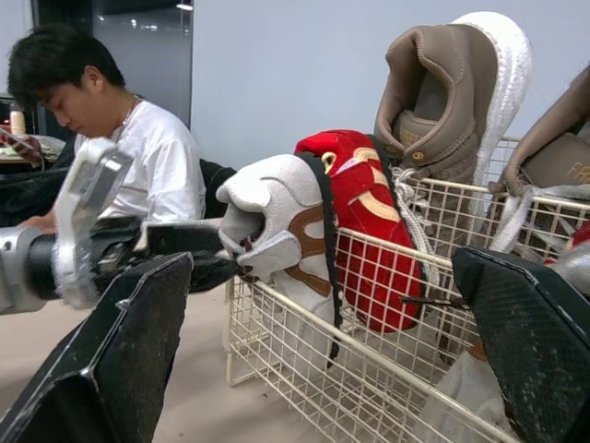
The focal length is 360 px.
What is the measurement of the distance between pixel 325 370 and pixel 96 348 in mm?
239

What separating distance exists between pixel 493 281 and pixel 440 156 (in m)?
0.212

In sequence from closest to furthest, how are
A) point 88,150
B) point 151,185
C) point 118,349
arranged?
1. point 118,349
2. point 88,150
3. point 151,185

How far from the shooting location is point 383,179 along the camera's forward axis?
0.888ft

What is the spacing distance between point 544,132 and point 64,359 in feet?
0.892

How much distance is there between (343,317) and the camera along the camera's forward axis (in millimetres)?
279

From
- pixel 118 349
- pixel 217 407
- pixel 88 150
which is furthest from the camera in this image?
pixel 217 407

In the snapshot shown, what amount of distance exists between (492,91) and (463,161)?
2.13 inches

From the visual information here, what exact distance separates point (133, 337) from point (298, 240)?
0.174 meters

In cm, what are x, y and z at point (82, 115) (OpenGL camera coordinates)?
(-52.1, 26.7, -87.2)

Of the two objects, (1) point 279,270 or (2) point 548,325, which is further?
(1) point 279,270

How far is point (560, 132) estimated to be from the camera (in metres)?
0.223

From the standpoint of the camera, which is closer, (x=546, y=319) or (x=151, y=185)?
(x=546, y=319)

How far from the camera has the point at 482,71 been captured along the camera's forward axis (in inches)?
10.20

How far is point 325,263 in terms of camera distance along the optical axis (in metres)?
0.254

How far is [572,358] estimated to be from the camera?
61 mm

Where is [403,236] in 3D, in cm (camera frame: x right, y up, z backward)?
(7.9, -0.9, -26.3)

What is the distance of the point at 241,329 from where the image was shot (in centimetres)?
32.3

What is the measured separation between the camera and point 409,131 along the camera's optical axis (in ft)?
0.972

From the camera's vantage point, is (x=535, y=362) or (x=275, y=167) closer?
(x=535, y=362)

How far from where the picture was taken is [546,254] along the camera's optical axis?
0.712 ft

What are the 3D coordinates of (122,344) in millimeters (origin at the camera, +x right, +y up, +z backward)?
(-30, -21, -62)

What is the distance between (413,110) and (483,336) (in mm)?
257
